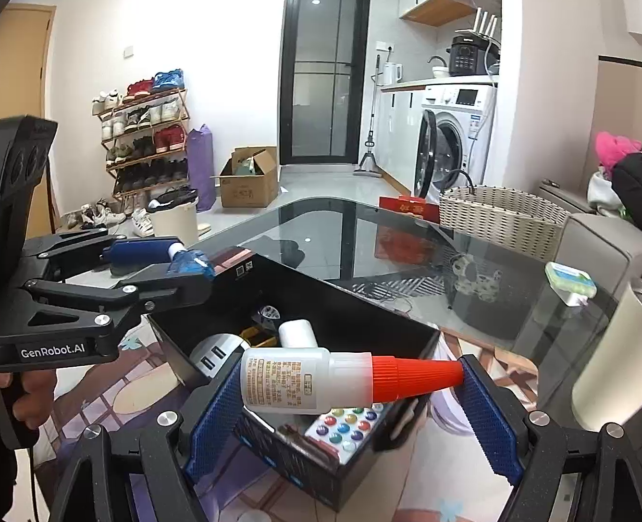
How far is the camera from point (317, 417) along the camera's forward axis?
0.638 ft

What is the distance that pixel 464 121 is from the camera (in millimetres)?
1085

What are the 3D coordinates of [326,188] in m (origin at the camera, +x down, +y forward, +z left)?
(-0.580, 2.323, -0.038)

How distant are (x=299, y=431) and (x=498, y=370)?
0.623 feet

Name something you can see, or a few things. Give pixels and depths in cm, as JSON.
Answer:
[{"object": "white glue bottle", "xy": [301, 379], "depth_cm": 9.8}]

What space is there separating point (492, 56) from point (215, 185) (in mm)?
1952

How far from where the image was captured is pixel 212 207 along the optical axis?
6.428 feet

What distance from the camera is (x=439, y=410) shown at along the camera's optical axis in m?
0.20

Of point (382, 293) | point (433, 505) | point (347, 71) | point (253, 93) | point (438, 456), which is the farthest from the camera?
point (347, 71)

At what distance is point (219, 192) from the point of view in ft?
6.74

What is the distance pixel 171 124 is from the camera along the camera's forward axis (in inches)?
65.96

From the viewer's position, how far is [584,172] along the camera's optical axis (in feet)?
3.07

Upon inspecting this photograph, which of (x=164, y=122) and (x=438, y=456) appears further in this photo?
(x=164, y=122)

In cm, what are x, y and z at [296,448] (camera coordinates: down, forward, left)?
(8.3, 11.3, 1.3)

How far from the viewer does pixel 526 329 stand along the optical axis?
27.7 cm

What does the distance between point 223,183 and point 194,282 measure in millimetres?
1862

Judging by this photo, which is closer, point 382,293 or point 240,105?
point 382,293

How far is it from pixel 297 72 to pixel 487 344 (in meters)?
2.80
